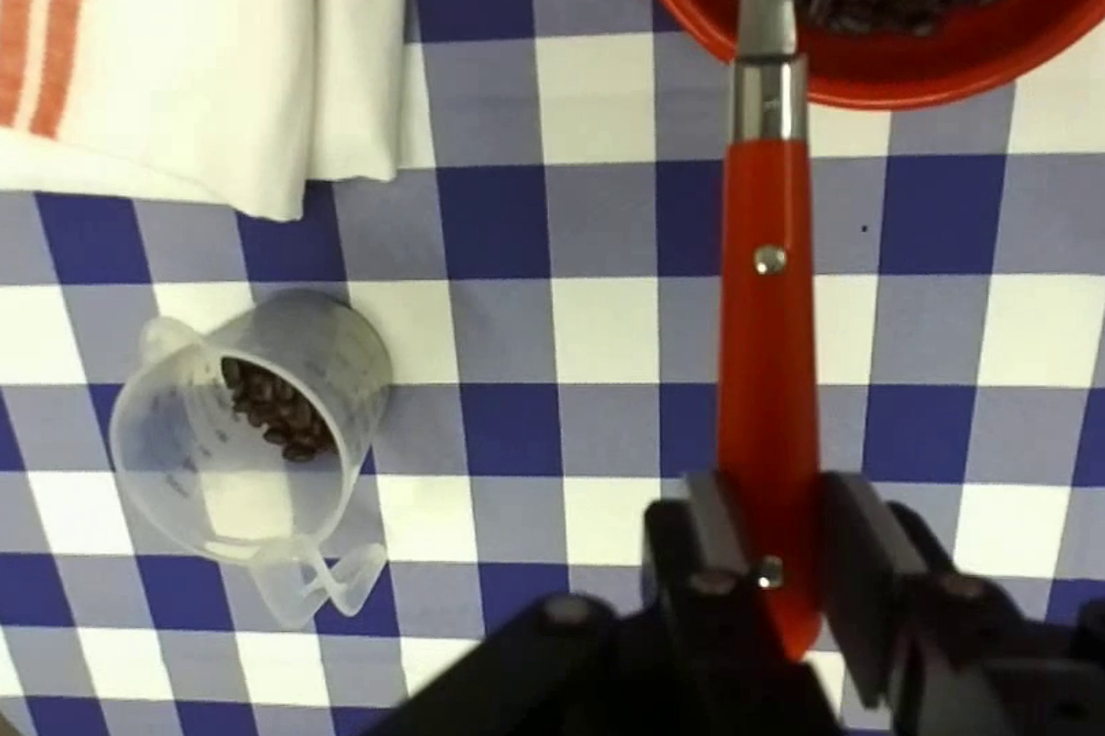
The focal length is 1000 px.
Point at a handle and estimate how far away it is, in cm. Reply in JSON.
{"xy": [766, 419], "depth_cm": 16.1}
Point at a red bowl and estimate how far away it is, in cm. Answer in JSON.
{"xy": [876, 71], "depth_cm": 29.6}
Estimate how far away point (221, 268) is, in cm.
39.5
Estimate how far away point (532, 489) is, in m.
0.425
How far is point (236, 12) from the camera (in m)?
0.322
